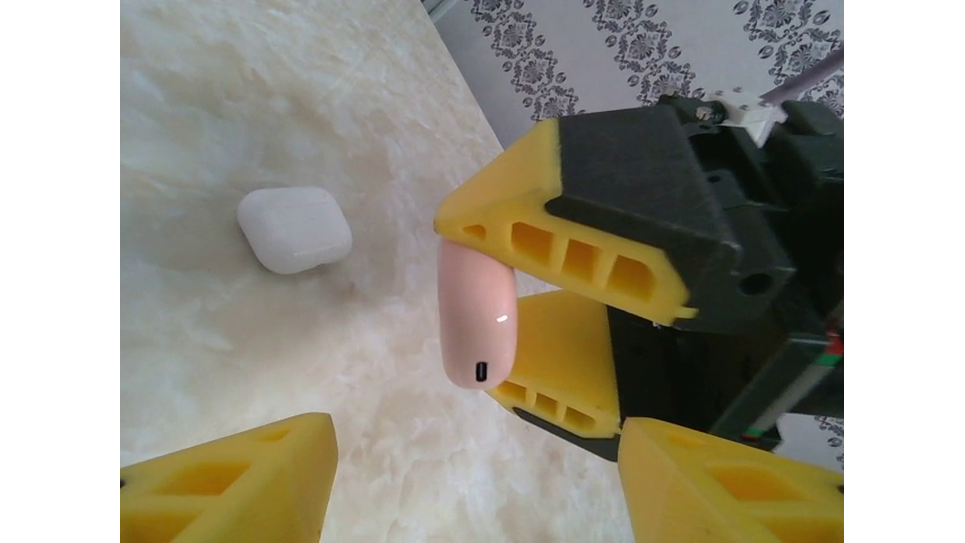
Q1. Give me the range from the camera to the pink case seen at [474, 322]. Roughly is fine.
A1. The depth is 11 cm.

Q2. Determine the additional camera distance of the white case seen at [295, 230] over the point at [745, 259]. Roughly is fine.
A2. Something like 14 cm.

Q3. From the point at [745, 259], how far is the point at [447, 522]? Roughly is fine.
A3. Approximately 22 cm.

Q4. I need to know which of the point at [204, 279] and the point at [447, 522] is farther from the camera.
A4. the point at [447, 522]

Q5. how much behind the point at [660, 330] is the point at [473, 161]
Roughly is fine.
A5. The point at [473, 161] sits 34 cm further back.

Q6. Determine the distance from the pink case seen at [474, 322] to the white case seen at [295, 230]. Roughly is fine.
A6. Looks like 15 cm.

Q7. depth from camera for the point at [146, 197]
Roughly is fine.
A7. I'd estimate 19 cm.

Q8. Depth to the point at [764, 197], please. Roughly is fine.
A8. Around 10 cm.

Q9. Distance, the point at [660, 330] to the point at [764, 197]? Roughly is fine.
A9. roughly 7 cm

